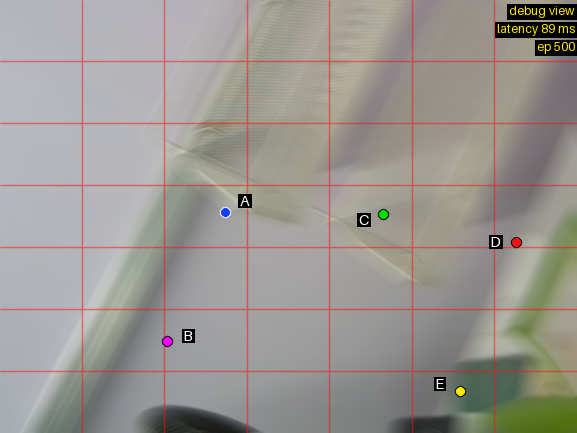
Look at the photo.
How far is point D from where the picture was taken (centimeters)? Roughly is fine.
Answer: About 72 cm from the camera.
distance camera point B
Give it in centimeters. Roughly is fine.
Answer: 67 cm.
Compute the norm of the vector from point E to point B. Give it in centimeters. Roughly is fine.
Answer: approx 34 cm
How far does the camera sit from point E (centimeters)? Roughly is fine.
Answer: It's roughly 68 cm from the lens.
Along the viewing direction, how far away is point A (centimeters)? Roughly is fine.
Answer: Depth: 65 cm.
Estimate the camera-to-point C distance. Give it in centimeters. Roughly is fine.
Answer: The camera is 65 cm from point C.
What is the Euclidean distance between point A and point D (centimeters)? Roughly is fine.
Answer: approx 37 cm
